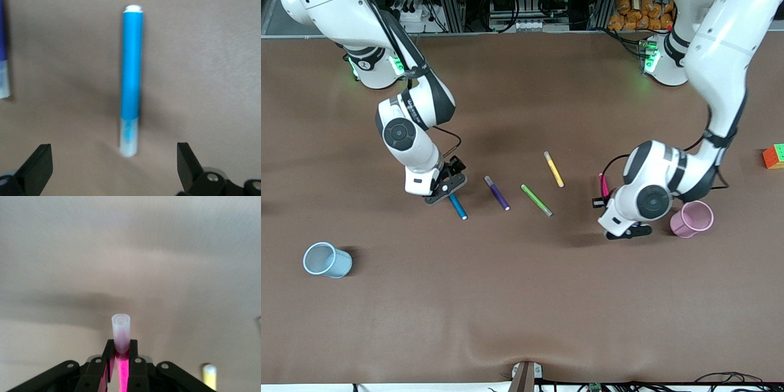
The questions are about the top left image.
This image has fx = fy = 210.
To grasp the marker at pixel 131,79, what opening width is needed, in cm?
1.7 centimeters
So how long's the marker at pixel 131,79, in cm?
13.3 centimeters
